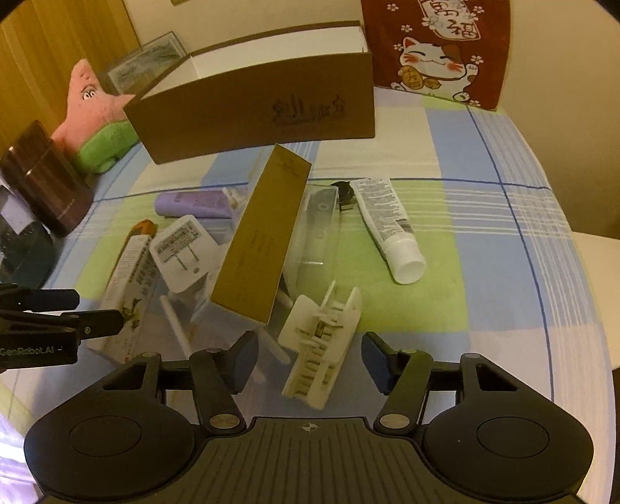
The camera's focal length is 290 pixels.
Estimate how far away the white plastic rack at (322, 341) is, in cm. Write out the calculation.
True size ≈ 4.1 cm
Edges: (283, 327), (347, 352)
Apparent size = √((347 - 283)² + (352 - 327)²) = 69 px
Distance from the camera = focal length × true size / apparent size = 290 × 4.1 / 69 = 17.2 cm
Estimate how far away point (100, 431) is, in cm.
4.4
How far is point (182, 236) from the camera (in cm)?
25.3
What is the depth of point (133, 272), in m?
0.23
